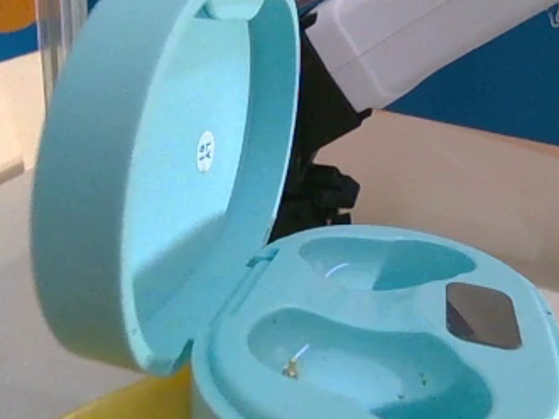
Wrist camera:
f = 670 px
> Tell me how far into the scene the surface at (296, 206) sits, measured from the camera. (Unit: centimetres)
34.6 centimetres
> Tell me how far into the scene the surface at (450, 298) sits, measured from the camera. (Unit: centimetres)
8.9 centimetres
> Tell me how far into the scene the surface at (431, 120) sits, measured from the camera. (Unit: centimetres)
70.5 centimetres
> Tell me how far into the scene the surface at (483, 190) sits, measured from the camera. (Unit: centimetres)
71.3 centimetres
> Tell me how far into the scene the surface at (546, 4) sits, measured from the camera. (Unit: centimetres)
27.5 centimetres
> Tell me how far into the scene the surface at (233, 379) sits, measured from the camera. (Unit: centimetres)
7.3 centimetres
